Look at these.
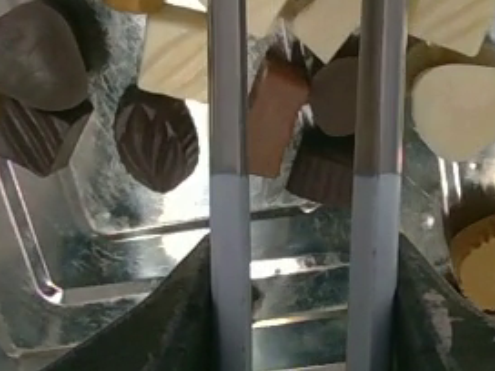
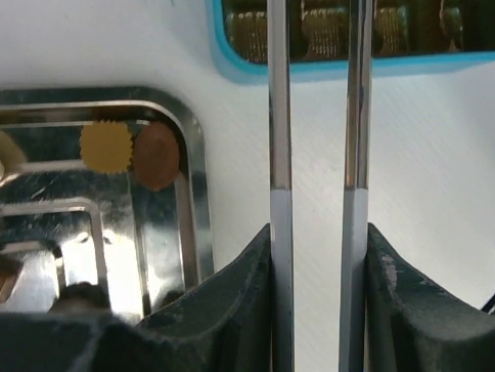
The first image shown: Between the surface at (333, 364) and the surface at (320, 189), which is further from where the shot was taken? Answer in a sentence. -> It's the surface at (333, 364).
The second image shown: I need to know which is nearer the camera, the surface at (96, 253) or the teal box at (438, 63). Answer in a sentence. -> The teal box at (438, 63) is closer.
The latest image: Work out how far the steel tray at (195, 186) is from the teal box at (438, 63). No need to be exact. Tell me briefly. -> About 0.16 meters apart.
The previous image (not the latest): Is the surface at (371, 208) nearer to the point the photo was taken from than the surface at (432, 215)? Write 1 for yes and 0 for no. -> 1
